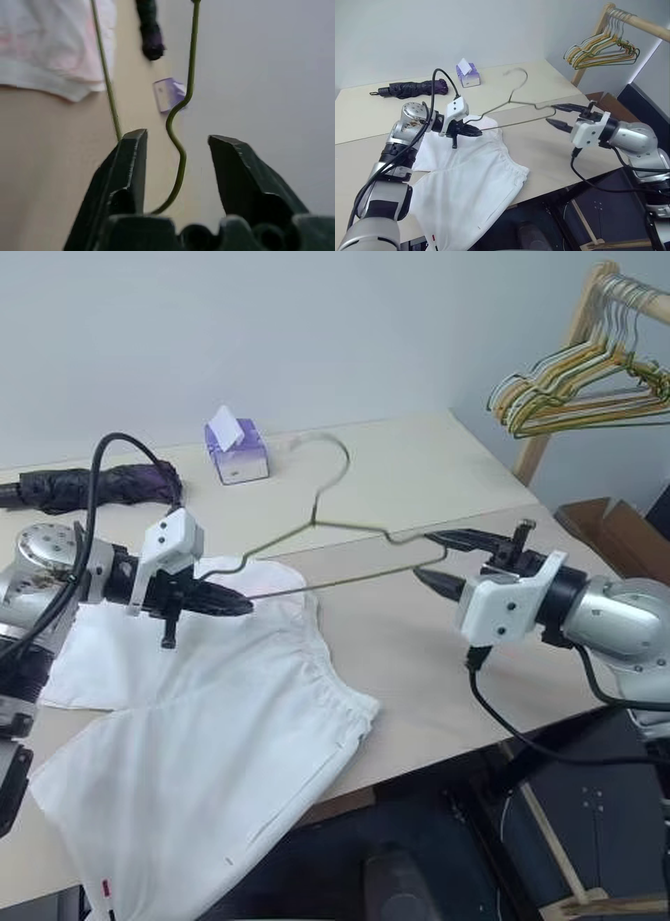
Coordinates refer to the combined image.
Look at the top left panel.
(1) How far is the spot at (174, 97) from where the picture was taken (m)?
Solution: 0.588 meters.
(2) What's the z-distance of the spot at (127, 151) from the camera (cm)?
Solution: It's roughly 7.3 centimeters from the lens.
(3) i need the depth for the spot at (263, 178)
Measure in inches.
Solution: 2.5 inches.
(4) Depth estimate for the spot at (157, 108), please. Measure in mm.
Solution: 597 millimeters.
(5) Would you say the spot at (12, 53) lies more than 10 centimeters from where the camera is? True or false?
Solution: true
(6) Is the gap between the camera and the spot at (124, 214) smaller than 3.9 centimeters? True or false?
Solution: false
